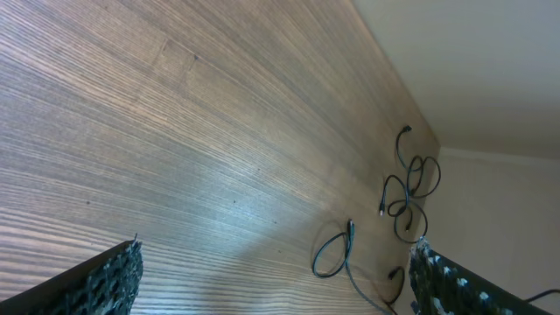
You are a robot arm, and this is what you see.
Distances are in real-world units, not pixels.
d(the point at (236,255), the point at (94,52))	0.318 meters
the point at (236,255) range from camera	0.432 meters
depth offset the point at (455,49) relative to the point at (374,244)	-0.185 meters
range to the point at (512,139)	0.776 meters
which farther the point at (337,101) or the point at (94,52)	the point at (337,101)
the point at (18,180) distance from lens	0.250 meters
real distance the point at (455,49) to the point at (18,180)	0.697 meters
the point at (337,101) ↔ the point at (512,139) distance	0.582 meters
